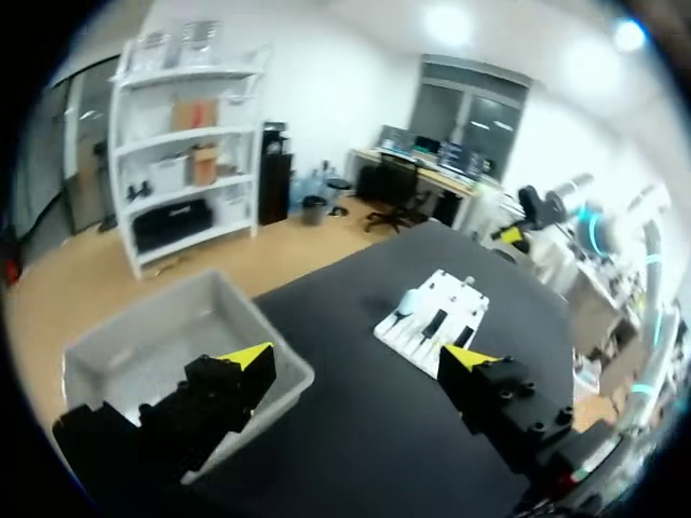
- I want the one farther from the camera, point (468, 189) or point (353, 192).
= point (353, 192)
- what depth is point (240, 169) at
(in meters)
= 1.72
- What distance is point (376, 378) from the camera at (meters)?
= 0.30
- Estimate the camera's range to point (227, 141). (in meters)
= 1.58
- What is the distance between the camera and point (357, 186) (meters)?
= 3.07
